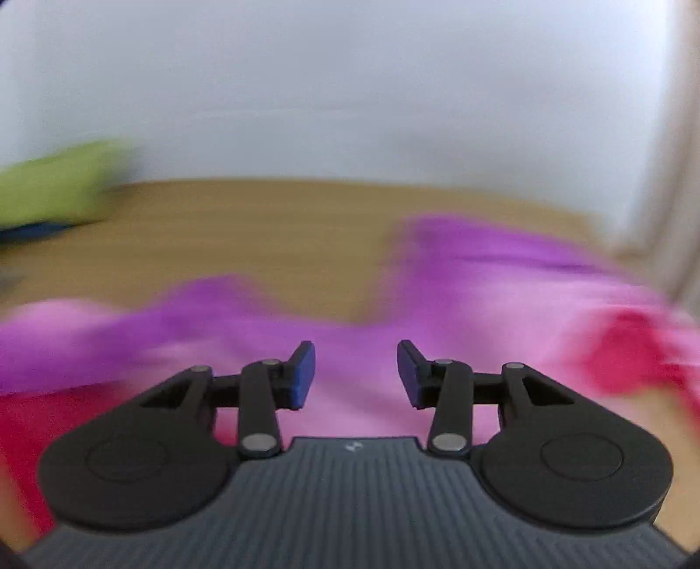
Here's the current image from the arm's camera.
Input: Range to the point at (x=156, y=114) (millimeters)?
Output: It's roughly 563 mm from the lens.
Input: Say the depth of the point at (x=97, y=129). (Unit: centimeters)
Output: 56.1 cm, roughly.
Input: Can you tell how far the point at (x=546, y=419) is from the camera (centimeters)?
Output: Somewhere near 6.1 cm.
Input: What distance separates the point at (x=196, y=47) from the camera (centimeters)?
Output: 48.1 cm.
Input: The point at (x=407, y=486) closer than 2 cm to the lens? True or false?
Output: False
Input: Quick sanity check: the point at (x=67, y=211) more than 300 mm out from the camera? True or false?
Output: True
